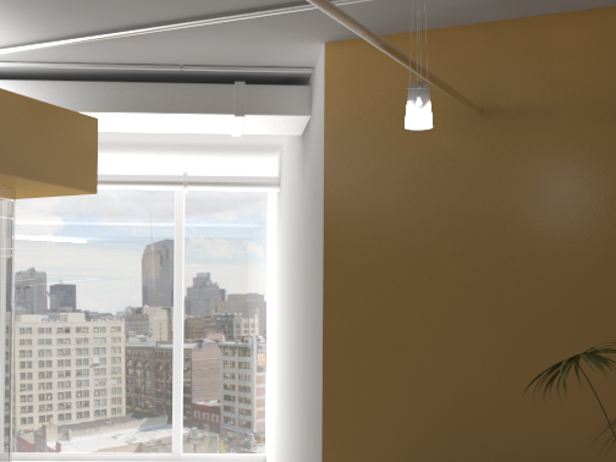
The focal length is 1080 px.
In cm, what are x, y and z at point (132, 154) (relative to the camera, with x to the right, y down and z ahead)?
(-244, -106, 1510)

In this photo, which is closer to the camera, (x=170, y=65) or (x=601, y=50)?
(x=601, y=50)

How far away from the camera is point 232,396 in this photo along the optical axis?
17.1 meters

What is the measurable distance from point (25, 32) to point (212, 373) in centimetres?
892

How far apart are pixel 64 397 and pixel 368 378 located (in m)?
9.04

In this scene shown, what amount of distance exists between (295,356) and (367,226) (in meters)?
3.20

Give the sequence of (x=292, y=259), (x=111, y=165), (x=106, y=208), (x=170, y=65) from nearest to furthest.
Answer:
(x=170, y=65) < (x=292, y=259) < (x=111, y=165) < (x=106, y=208)

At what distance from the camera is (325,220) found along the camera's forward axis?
9.30 m

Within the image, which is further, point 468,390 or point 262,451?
point 262,451

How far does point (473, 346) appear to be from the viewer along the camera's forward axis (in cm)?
866

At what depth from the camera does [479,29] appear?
8896 mm

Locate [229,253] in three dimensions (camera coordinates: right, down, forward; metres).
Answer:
(-1.26, 0.36, 17.28)

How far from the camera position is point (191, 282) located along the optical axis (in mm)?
17177

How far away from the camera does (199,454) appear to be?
55.5 feet

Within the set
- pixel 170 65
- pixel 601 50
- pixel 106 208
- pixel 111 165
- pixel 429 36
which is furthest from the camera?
pixel 106 208

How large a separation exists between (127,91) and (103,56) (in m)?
0.60

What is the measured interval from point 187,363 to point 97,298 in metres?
1.76

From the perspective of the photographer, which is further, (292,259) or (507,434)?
(292,259)

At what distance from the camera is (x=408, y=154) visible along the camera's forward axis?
9.04m

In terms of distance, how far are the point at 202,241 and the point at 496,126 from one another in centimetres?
913

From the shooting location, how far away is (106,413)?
16.9 meters

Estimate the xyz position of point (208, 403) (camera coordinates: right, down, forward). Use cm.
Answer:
(-158, 275, 1702)

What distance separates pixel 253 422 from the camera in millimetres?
17053
